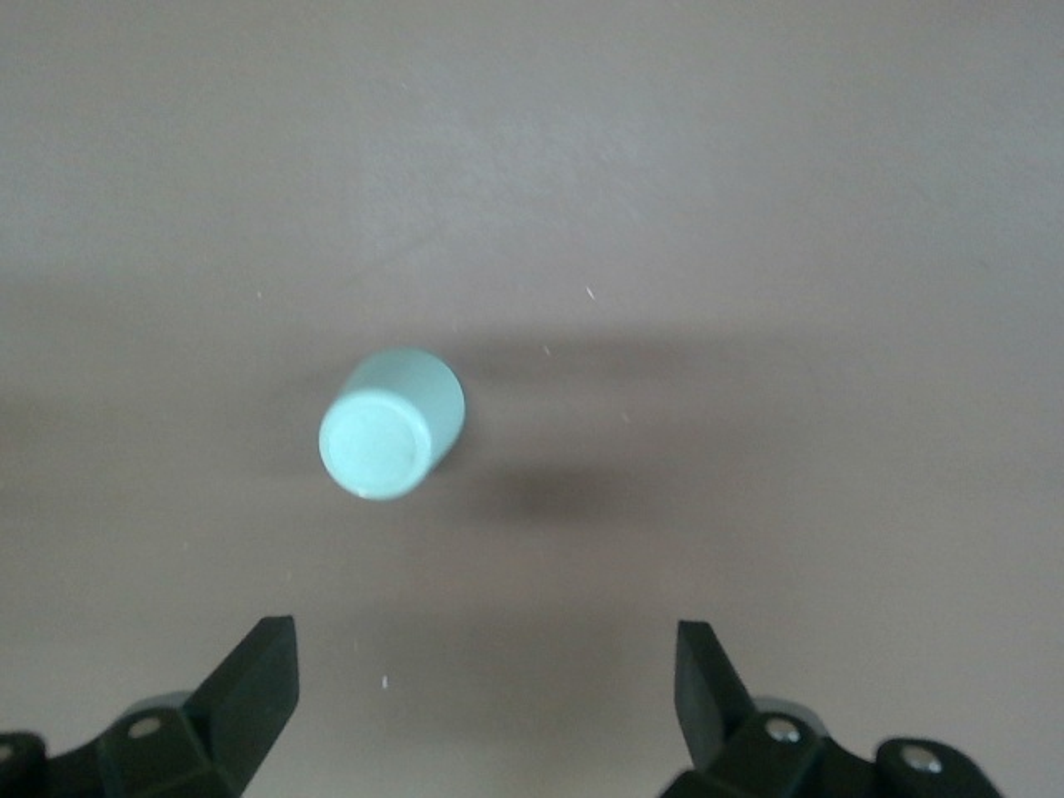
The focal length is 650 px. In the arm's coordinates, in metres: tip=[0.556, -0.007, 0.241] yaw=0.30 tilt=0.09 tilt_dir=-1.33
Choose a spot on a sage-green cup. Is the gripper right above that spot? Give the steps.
Sage-green cup: pixel (389, 428)
Going straight down, the gripper lands at: (516, 420)
Gap right in the image ~ -0.060 m
Gap up in the image ~ 0.016 m
Image right, in the arm's axes = (cos(yaw), sin(yaw)) = (cos(0.30), sin(0.30)) = (0.955, 0.296)
Image up, in the arm's axes = (-sin(yaw), cos(yaw)) = (-0.296, 0.955)
Move = gap right * image right + gap up * image up = -0.060 * (0.955, 0.296) + 0.016 * (-0.296, 0.955) = (-0.062, -0.002) m
New position = tip + move = (0.556, -0.007) + (-0.062, -0.002) = (0.494, -0.009) m
Distance to move = sqrt((-0.062)**2 + (-0.002)**2) = 0.062 m
Lined up (within 0.02 m)? 0.062 >= 0.02, so no
